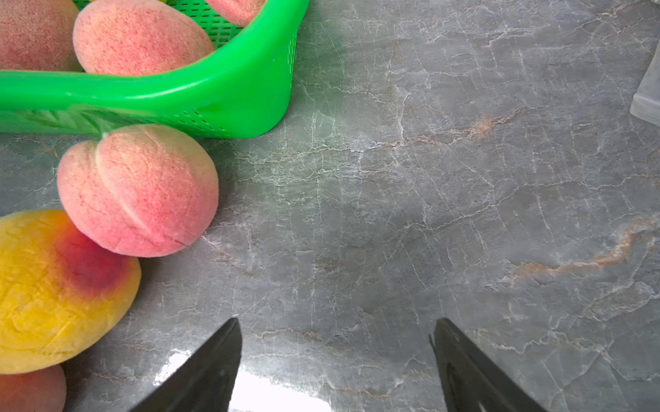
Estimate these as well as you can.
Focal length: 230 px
What depth would a depth sensor at the camera report for point (255,67) (millimetres)? Number only.
Answer:
92
Between point (534,77) and point (255,67), what's the distance (millimetres)? Number only.
Answer:
217
I want to know how far point (245,76) is from the camera. Give it in millimetres. Number only.
Answer:
92
How far away does point (57,358) sit from the point where this was shot (millimetres)? Number only.
Answer:
124
